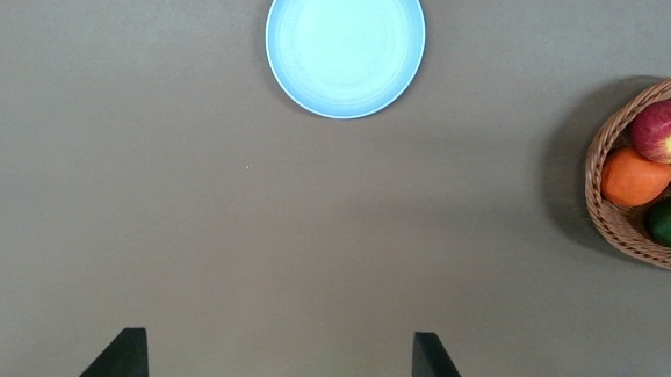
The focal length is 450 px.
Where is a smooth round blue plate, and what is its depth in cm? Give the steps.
Position in the image: (347, 36)
Edges: (265, 35), (425, 35)
Span in pixels = 425 - 265 = 160 px
Actual span ≈ 19.9 cm
Distance from the camera = focal length · actual span / span in pixels = 450 · 19.9 / 160 = 56.0 cm
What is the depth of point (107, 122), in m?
0.62
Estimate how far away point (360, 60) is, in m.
0.58
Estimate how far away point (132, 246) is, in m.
0.67
